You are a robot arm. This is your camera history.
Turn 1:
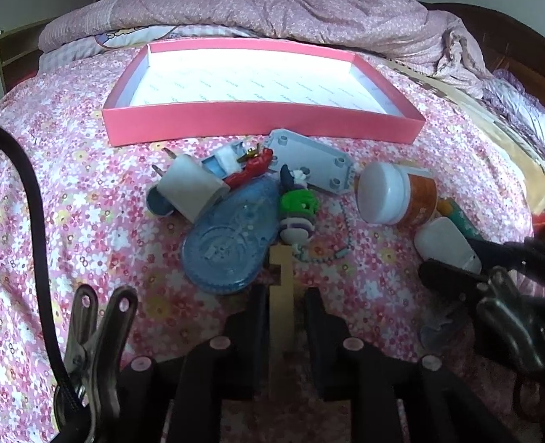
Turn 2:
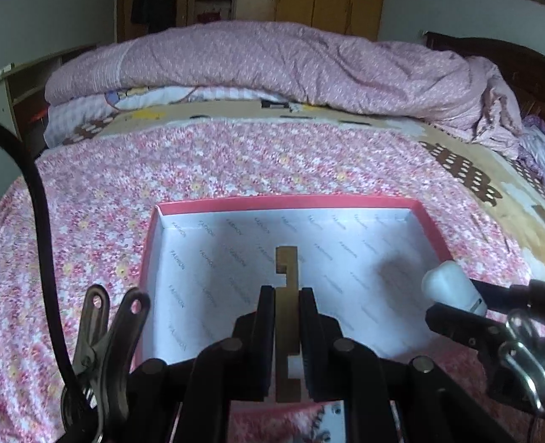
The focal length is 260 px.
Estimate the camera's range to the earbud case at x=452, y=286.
0.130 metres.

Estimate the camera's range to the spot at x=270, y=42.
0.604 metres.

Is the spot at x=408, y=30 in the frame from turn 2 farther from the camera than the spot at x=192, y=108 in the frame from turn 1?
Yes.

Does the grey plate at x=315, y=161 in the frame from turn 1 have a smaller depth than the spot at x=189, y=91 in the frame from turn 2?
Yes.

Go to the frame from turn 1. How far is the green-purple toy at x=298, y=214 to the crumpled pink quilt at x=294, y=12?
0.791 metres.

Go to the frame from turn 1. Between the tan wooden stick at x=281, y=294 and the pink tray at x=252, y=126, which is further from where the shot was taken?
The pink tray.

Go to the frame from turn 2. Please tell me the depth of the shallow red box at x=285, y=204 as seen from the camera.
0.248 metres.

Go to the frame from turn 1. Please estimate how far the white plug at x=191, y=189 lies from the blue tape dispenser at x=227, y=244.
0.033 metres.

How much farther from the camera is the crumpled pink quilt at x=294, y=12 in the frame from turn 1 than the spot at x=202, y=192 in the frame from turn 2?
0.305 metres.

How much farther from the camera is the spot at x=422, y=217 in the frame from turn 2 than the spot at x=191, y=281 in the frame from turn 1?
0.136 metres.

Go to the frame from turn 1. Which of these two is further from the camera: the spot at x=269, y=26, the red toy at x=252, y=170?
The spot at x=269, y=26.

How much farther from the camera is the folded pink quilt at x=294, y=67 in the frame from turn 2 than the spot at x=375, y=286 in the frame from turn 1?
0.469 metres.

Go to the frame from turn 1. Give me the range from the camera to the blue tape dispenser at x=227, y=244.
0.126 metres.

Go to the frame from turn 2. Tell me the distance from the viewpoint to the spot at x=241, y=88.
0.618 metres.

